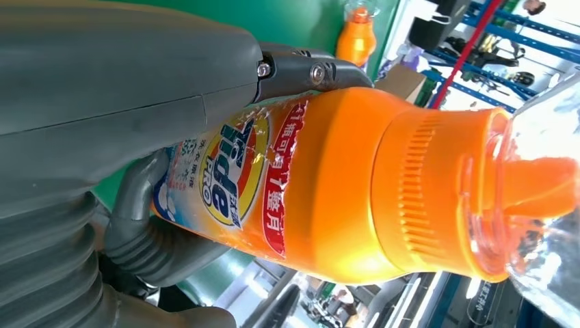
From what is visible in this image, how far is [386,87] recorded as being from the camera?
0.931 metres

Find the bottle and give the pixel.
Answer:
[343, 185]
